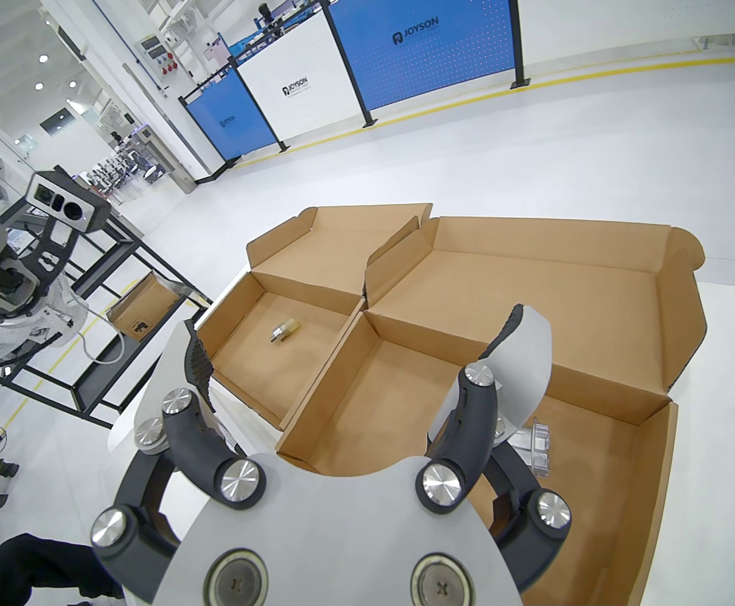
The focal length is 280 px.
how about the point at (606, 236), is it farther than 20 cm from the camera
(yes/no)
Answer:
Yes.
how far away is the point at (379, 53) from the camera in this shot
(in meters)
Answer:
2.562 m.
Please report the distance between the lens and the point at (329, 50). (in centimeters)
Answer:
267.3 cm.
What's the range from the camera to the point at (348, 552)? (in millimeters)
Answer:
49 mm.
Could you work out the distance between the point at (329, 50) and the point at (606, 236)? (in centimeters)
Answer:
324.6 cm.
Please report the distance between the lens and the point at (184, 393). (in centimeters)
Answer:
7.6 cm.
